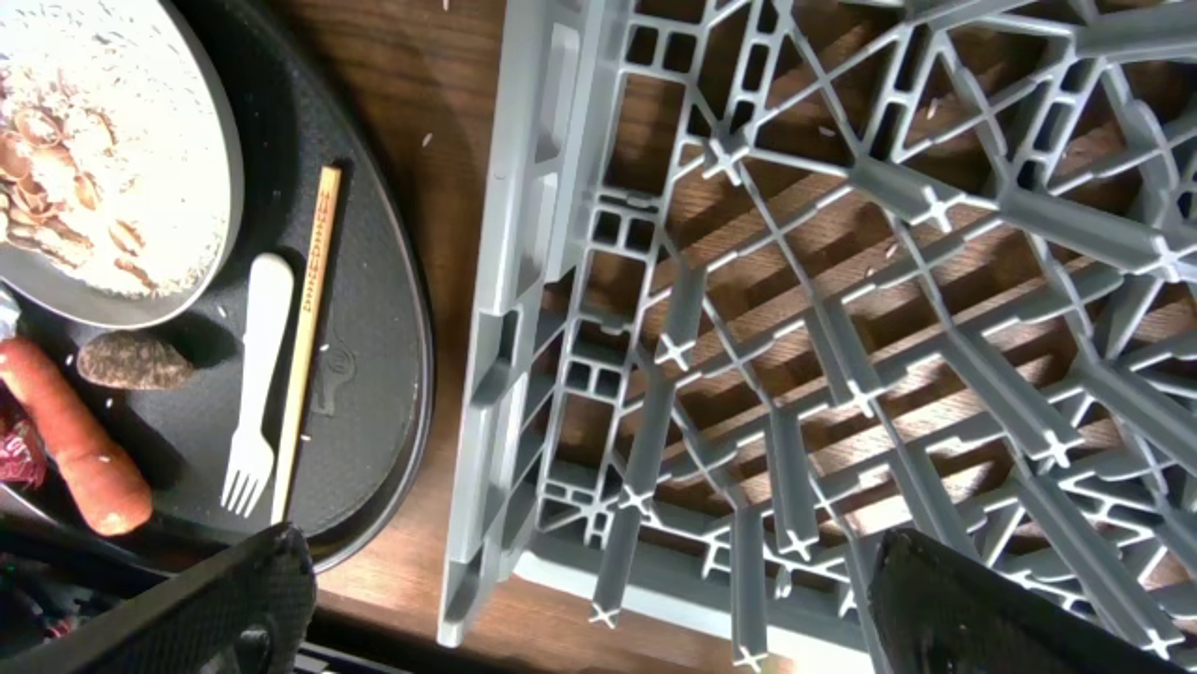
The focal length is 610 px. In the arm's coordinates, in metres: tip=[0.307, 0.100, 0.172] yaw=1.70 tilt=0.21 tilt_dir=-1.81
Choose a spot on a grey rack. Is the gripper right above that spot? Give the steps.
Grey rack: at (554, 517)
Spot straight below the gripper: (654, 348)
Gap right in the picture ≈ -0.054 m
Gap up in the picture ≈ -0.129 m
Picture right, in the arm's axes = (cos(yaw), sin(yaw)) = (cos(1.70), sin(1.70)) = (-0.129, 0.992)
Picture up, in the arm's axes = (-sin(yaw), cos(yaw)) = (-0.992, -0.129)
Move = gap right × picture right + gap up × picture up = -0.054 × (-0.129, 0.992) + (-0.129) × (-0.992, -0.129) = (0.135, -0.037) m
Target = tip + move = (0.307, 0.100) + (0.135, -0.037) = (0.442, 0.063) m
Distance to move = √(0.135² + (-0.037)²) = 0.140 m
Lined up (within 0.02 m)? 0.140 ≥ 0.02, so no
